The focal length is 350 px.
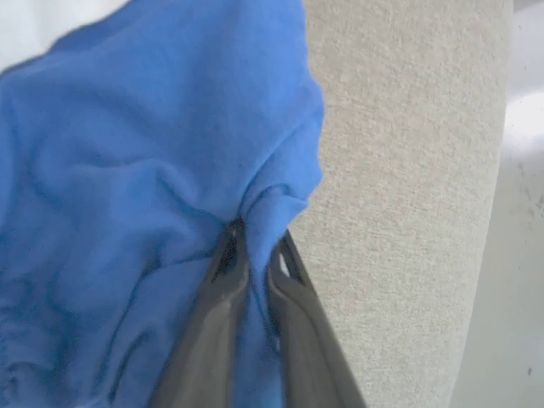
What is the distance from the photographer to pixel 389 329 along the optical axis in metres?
0.211

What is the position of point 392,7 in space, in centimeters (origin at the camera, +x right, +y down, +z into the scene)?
(6.7, -10.8, 19.4)

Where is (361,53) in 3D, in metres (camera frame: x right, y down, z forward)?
(0.047, -0.078, 0.184)

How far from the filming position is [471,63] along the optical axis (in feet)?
0.759

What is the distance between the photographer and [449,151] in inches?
8.82

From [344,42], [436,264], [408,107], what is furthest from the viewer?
[436,264]

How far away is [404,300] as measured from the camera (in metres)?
0.217

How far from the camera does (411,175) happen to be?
0.211 metres

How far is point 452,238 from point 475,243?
0.084ft

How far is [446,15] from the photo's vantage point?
0.219m

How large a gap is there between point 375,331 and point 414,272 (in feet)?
0.142

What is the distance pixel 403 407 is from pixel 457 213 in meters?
0.127

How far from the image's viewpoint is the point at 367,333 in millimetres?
203

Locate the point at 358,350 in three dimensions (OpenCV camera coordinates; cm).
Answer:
(4.8, 8.2, 20.0)

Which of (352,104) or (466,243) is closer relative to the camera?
(352,104)

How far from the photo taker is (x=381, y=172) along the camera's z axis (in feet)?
0.653

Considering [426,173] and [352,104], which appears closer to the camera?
[352,104]

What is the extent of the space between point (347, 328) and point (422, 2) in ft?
0.631

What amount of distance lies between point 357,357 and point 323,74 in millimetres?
154

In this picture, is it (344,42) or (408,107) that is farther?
(408,107)

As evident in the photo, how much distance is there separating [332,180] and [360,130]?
31mm

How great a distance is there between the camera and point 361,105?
18.7 cm

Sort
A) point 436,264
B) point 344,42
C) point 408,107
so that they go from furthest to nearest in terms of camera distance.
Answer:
point 436,264 → point 408,107 → point 344,42
